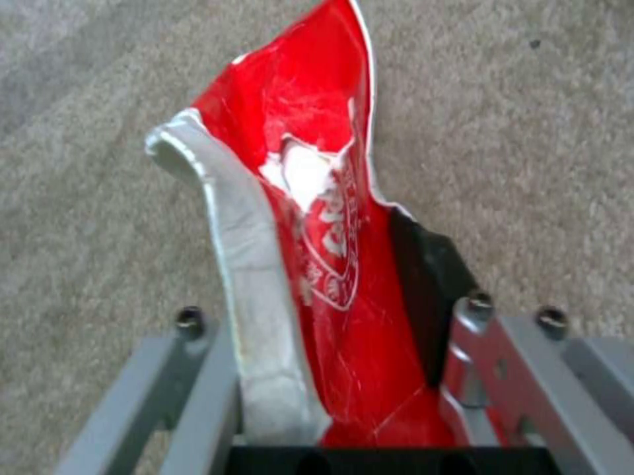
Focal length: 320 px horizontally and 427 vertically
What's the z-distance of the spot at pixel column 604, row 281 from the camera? roughly 107 millimetres
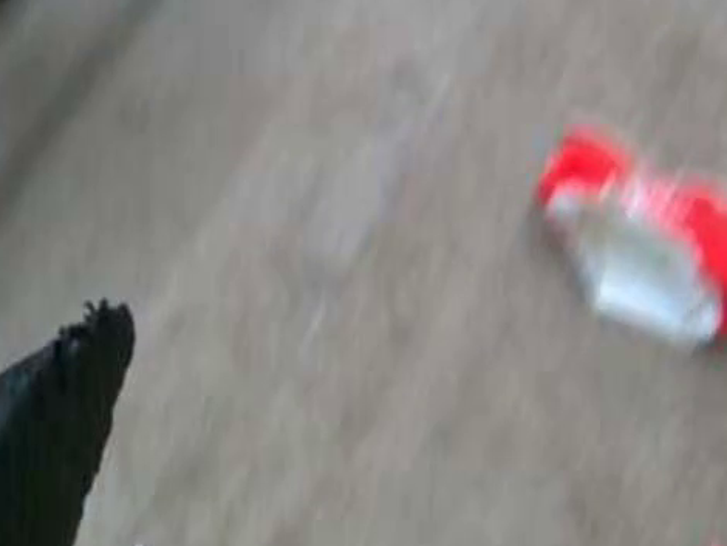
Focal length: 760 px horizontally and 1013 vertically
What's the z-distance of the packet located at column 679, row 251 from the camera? roughly 394 millimetres
